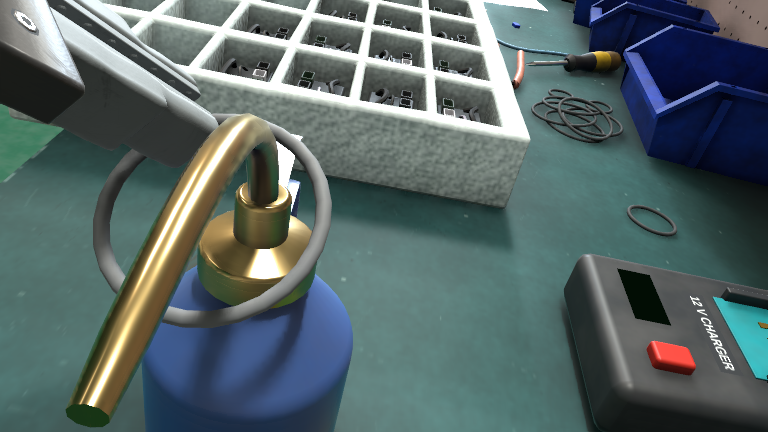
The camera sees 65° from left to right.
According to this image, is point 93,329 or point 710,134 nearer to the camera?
point 93,329

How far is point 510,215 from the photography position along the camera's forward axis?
1.496 ft

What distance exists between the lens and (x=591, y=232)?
45.8 centimetres

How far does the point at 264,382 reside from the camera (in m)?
0.198

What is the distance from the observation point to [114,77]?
0.480ft

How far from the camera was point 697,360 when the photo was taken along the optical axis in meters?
0.303

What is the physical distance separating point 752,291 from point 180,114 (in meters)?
0.346

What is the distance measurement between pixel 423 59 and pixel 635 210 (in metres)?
0.219

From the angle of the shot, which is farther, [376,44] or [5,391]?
[376,44]

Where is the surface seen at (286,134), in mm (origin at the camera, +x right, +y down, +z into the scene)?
(-32, -27, 197)

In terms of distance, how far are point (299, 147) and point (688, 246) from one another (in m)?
0.383

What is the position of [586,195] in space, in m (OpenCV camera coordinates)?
(0.169, -0.017, 0.504)

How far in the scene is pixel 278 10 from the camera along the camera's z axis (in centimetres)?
54.8

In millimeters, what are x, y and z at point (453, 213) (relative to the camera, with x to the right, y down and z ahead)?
(51, -2, 443)

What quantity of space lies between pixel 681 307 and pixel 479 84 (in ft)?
0.782

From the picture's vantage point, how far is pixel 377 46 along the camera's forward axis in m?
0.562

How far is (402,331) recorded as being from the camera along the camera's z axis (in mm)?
336

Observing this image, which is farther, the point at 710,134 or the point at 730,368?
the point at 710,134

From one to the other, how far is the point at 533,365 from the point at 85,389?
30.0 centimetres

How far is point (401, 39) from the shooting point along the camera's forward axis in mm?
557

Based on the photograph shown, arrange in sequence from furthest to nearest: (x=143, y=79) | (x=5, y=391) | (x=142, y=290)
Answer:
(x=5, y=391), (x=143, y=79), (x=142, y=290)

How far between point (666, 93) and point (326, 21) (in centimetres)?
43.4

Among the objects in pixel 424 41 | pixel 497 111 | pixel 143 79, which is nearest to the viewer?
pixel 143 79
